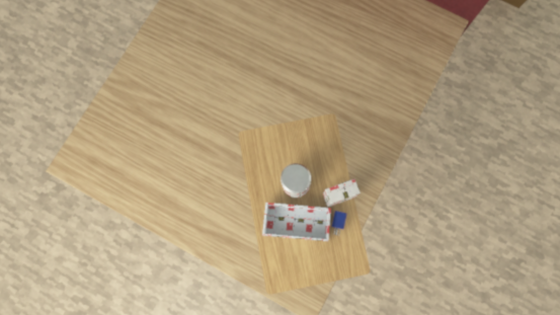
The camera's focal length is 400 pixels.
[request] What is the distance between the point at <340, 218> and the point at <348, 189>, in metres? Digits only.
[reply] 0.104
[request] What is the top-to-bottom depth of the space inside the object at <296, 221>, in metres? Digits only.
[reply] 0.042
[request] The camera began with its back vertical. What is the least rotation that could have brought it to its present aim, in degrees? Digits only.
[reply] 78
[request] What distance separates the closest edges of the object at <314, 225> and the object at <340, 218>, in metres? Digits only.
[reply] 0.008
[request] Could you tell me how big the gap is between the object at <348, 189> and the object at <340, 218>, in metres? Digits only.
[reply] 0.017
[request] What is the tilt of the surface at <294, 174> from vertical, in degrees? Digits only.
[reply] 90
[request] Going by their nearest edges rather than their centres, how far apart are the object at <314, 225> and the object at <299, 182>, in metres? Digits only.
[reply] 0.024
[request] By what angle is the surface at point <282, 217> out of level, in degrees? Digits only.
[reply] 0
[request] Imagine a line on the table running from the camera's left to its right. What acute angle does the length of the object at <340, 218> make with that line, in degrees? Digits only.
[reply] 76
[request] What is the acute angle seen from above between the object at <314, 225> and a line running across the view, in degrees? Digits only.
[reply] 6
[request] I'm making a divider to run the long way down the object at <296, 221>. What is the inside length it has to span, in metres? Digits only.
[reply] 0.157
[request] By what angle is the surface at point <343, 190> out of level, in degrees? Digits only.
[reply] 1
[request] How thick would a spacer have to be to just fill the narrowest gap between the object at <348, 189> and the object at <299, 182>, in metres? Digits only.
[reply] 0.040
